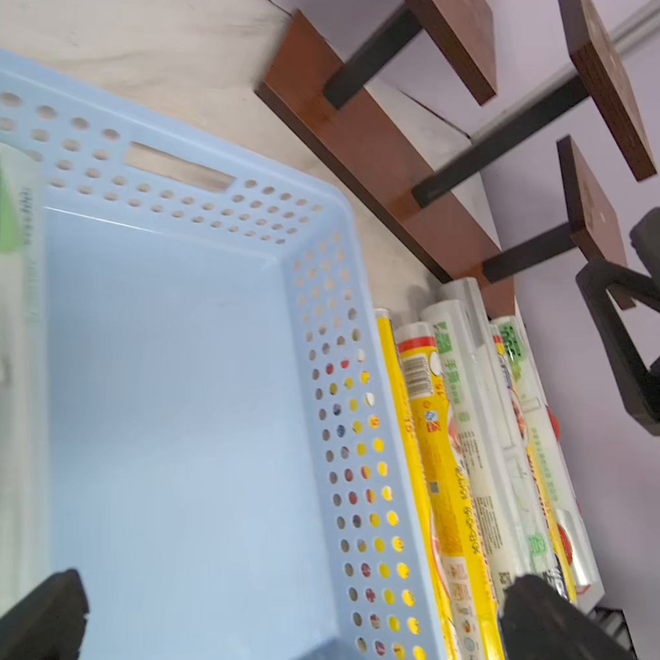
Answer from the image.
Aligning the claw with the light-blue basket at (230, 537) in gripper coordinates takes 0.05 metres left and 0.14 metres down.
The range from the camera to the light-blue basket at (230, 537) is 0.28 metres.
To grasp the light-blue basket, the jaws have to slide left.
